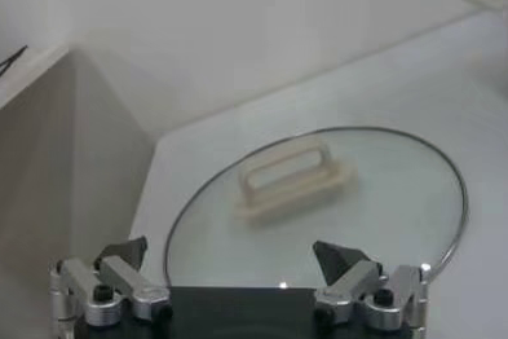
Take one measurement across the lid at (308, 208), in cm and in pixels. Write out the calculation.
Real size ≈ 27.9 cm
Edges: (181, 213), (467, 202)
Apparent size = sqrt((467 - 181)^2 + (213 - 202)^2) = 286 px
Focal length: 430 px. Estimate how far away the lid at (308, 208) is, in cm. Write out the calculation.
Distance = focal length * real size / apparent size = 430 * 27.9 / 286 = 41.9 cm
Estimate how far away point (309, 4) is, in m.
0.623
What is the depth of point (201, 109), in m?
0.704
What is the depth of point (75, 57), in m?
0.668
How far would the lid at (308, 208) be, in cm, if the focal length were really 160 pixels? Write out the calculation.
Distance = focal length * real size / apparent size = 160 * 27.9 / 286 = 15.6 cm
